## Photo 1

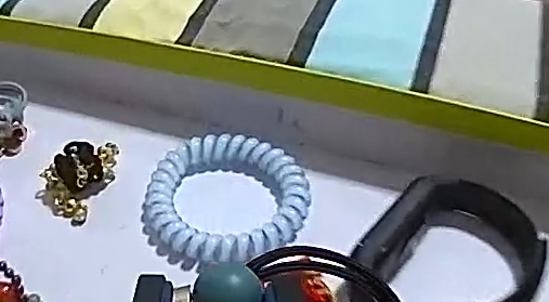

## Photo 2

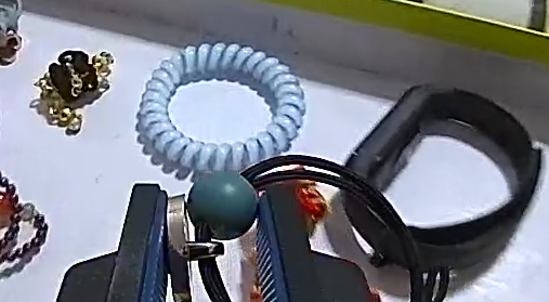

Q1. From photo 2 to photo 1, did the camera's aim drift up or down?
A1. Up.

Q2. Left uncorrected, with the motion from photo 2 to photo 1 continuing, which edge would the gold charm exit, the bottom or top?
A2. Bottom.

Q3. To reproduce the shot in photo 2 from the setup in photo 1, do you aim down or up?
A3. Down.

